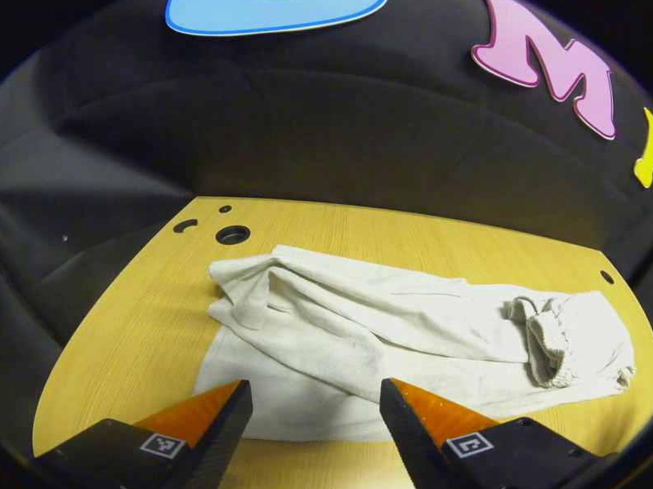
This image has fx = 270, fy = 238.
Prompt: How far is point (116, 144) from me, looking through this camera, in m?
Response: 0.315

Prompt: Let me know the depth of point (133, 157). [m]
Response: 0.347

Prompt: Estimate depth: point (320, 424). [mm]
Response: 163

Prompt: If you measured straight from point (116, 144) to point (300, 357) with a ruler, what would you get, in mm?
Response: 482

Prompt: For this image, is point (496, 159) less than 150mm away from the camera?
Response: No

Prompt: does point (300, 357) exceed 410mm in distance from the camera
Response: No

